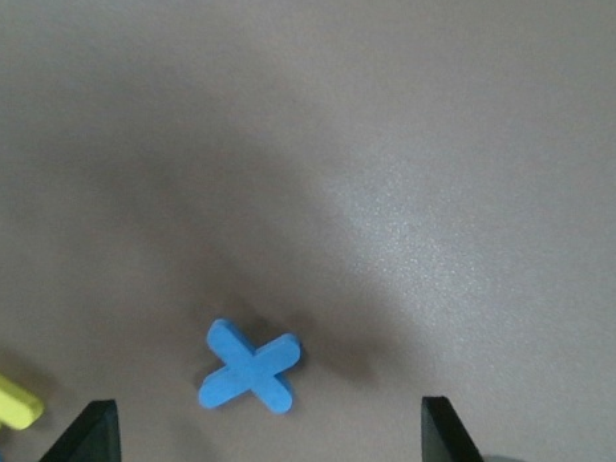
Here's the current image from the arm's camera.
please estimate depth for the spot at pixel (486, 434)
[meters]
0.183
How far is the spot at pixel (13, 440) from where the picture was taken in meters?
0.179
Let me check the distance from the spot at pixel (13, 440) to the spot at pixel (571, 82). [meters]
0.229
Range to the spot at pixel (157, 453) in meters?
0.181
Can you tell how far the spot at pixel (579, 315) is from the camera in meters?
0.181
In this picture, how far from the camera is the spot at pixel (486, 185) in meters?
0.175
